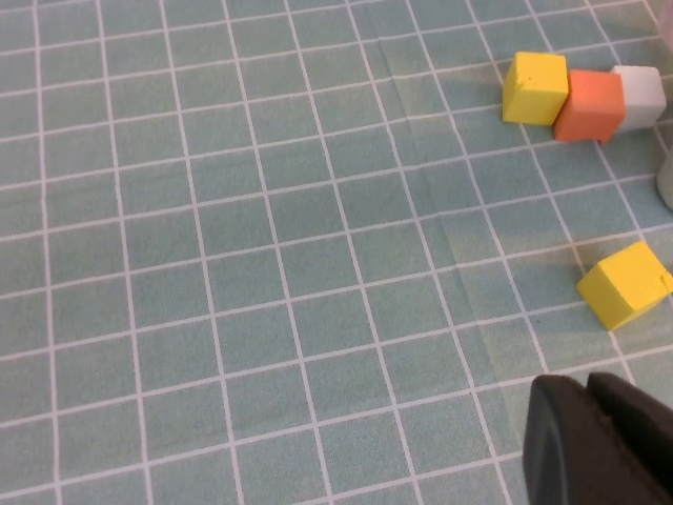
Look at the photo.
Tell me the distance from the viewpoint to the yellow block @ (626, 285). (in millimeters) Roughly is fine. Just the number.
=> 376
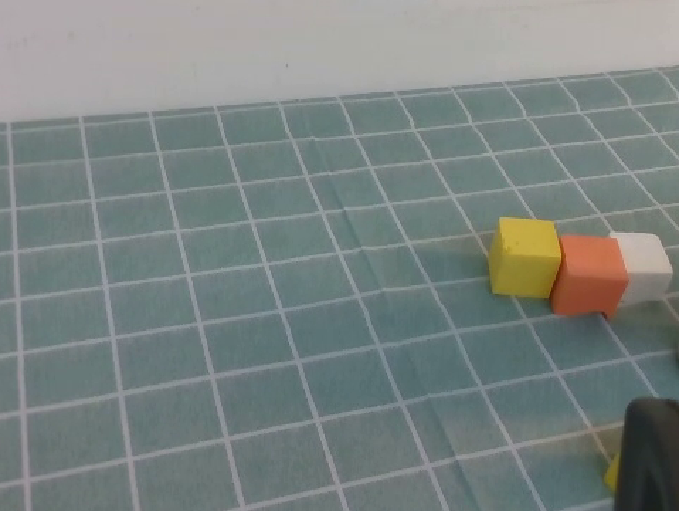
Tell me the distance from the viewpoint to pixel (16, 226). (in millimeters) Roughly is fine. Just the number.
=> 547
